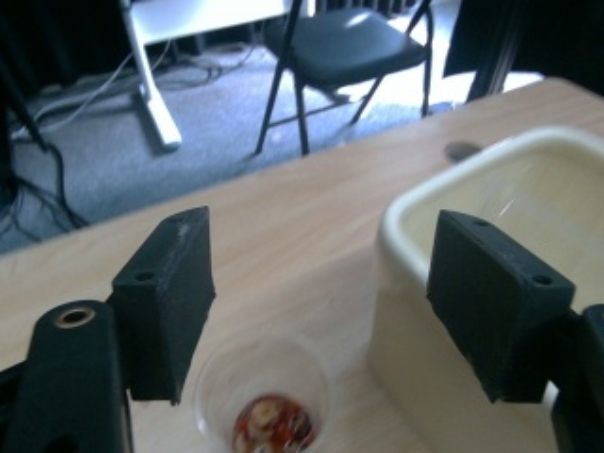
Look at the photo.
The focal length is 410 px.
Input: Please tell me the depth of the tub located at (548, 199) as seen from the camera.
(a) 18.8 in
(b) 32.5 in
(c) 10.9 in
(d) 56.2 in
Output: c
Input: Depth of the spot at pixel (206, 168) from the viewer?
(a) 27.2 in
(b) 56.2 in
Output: b
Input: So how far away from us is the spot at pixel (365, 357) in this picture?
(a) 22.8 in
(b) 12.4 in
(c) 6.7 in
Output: b
